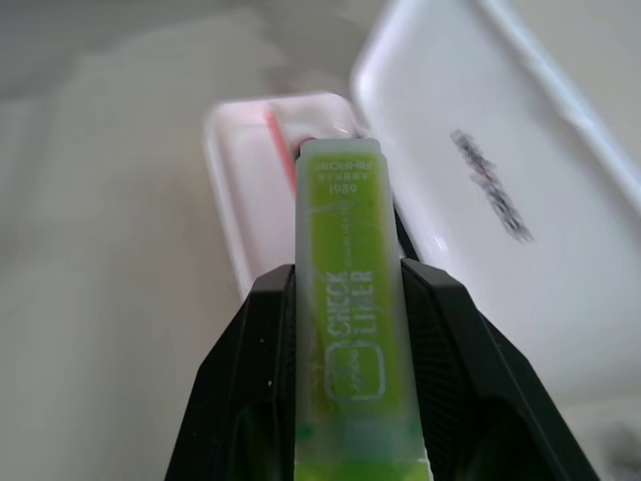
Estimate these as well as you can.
Input: Of the chunky light-green marker @ (346, 370) and point (520, 51), which lies nearer to the camera? Answer in a sentence.
Output: Checking the chunky light-green marker @ (346, 370) against point (520, 51), the one with less depth is the chunky light-green marker @ (346, 370).
Input: From this vantage point, how far off is point (376, 441), in m? Tell me briefly.
Output: The distance between the lens and point (376, 441) is 0.070 m.
Input: Camera distance of point (410, 333), in m? Tell me briefly.
Output: The camera sees point (410, 333) at a depth of 0.078 m.
Input: Check whether the distance from the camera to point (236, 120) exceeds 0.1 m.
Output: yes
Input: what is distance of point (300, 55) to the camera
Use m. Tell me briefly.
Output: Point (300, 55) has a depth from the camera of 0.275 m.
Input: Need to know if point (357, 386) is further from the camera than point (333, 141).
Output: no
Input: how far between the chunky light-green marker @ (346, 370) and point (410, 333)
Use m. Answer in a sentence.
Output: The real-world distance between the chunky light-green marker @ (346, 370) and point (410, 333) is approximately 0.015 m.
Input: How far would I have to move to get from point (333, 141) to point (376, 441) in a straight line, in m? Answer in a sentence.
Output: A string stretched from point (333, 141) to point (376, 441) would measure 0.072 m.
